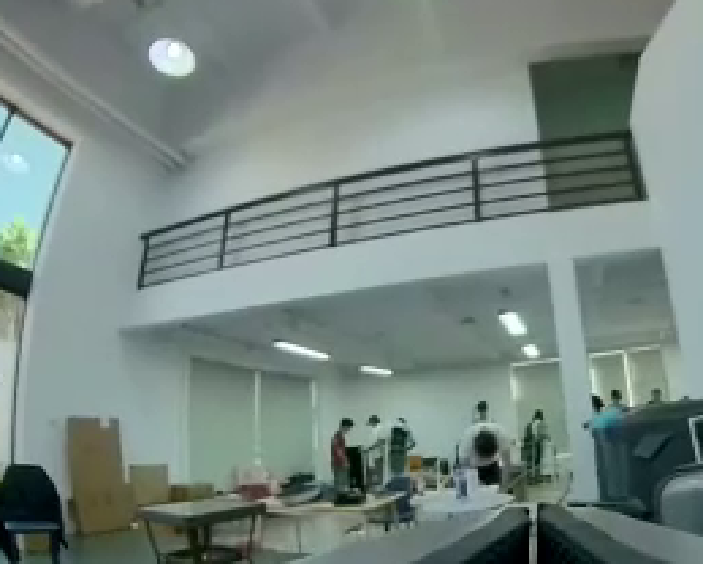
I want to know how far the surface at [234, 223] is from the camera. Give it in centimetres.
494.2 cm
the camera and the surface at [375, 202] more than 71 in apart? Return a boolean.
True
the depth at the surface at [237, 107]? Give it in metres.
5.538 m
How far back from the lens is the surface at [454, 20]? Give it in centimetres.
417.5 cm
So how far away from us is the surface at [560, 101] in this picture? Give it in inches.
139.7 in
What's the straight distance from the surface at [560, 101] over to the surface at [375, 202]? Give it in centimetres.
210.6 cm
